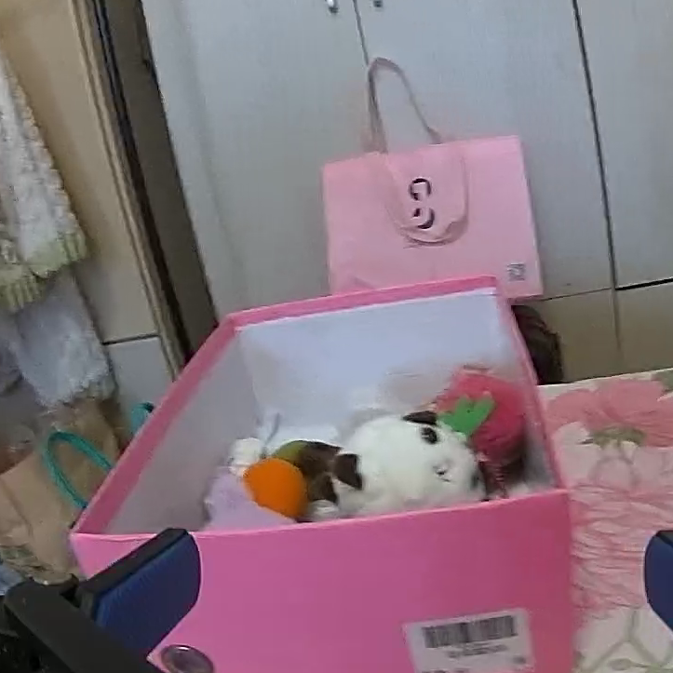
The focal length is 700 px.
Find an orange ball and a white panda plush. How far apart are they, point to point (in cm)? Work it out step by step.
Orange ball: at (275, 481), depth ~ 38.7 cm
White panda plush: at (394, 464), depth ~ 34.4 cm
Difference across the image ~ 7.1 cm
Depth difference = 38.7 - 34.4 = 4.3 cm
Straight-line distance = sqrt(difference across the image**2 + depth difference**2) = sqrt(7.1**2 + 4.3**2) = 8.3 cm
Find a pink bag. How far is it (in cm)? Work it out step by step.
Position in the image: (435, 212)
Edge pixels: (323, 174), (526, 180)
Apparent size = sqrt((526 - 323)**2 + (180 - 174)**2) = 203 px
Physical size ~ 31.7 cm
Depth = focal length * physical size / apparent size = 700 * 31.7 / 203 = 109.3 cm
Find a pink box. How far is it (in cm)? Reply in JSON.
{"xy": [316, 615], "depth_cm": 26.8}
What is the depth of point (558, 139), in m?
1.095
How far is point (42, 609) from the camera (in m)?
0.080
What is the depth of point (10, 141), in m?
1.036
